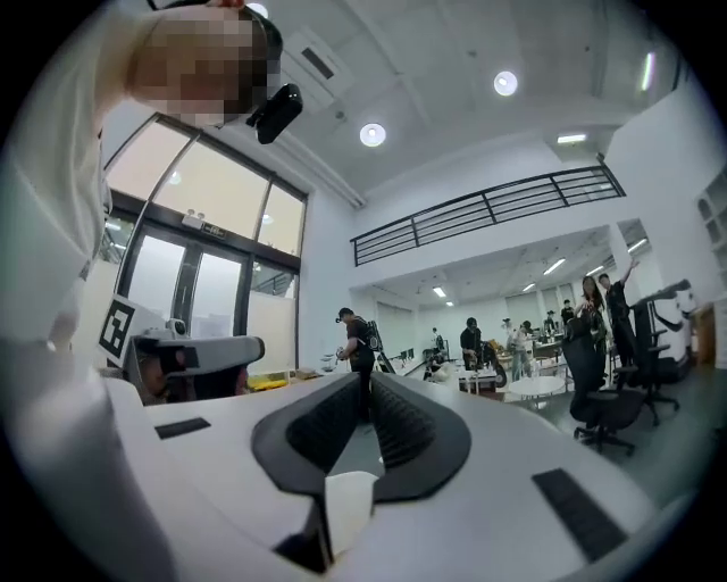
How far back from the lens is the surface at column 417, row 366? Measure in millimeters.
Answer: Approx. 7231 millimeters.
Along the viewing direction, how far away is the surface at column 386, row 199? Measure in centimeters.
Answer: Approx. 422.8 centimeters.
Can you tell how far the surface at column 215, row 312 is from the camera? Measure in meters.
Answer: Approx. 1.929 meters.
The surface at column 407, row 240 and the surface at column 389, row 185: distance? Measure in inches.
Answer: Approx. 72.8 inches.
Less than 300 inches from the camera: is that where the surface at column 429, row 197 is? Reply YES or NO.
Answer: YES.
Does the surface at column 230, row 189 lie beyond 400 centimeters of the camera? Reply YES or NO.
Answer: NO.
